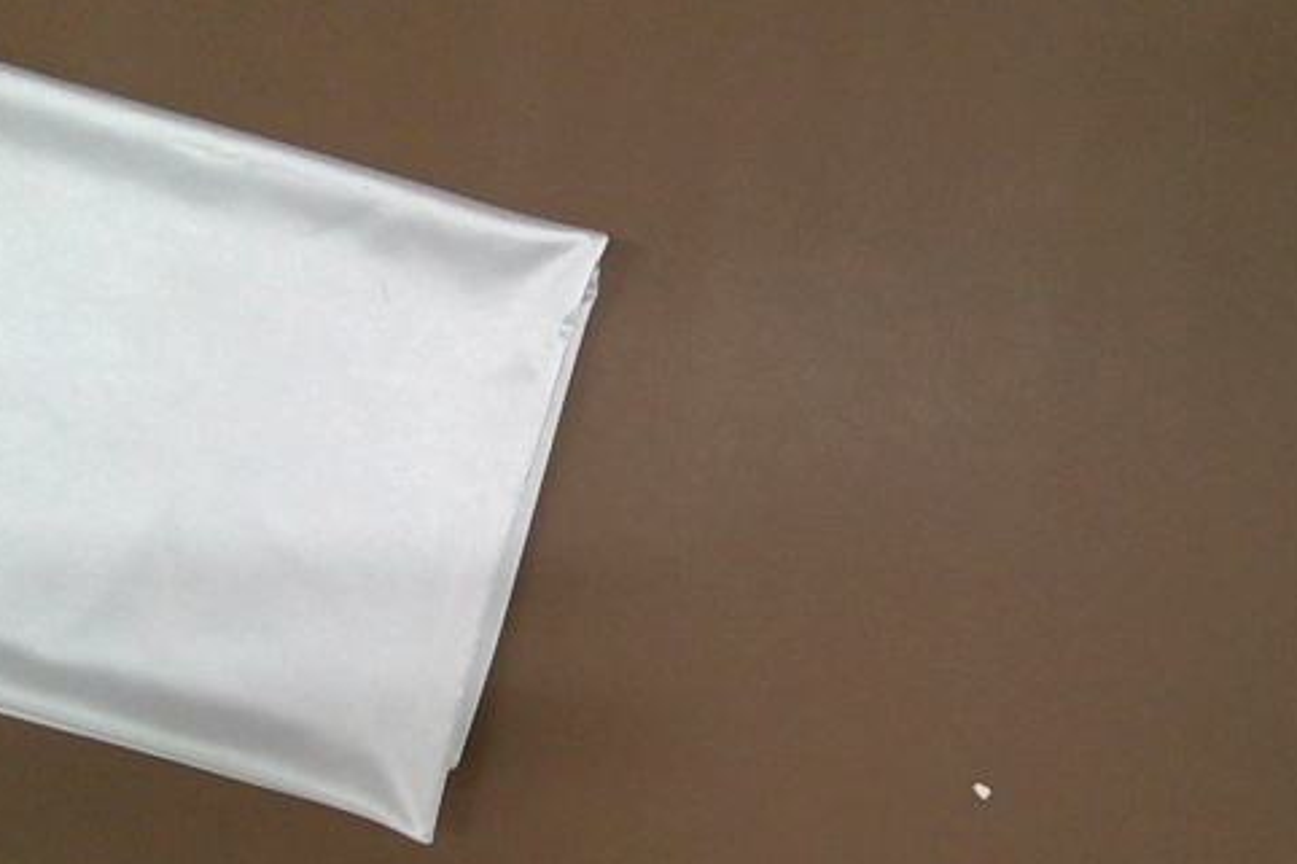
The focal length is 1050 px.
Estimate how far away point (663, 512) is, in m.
0.585
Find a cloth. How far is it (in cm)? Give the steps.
Pixel: (162, 410)
Endpoints: (20, 713), (188, 121)
Size in the image = sqrt((188 - 20)^2 + (713 - 121)^2) = 615 px
Physical size: about 34.4 cm
Distance from the camera = focal length * physical size / size in the image = 1050 * 34.4 / 615 = 58.7 cm
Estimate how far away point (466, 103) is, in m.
0.572
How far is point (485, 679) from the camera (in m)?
0.588
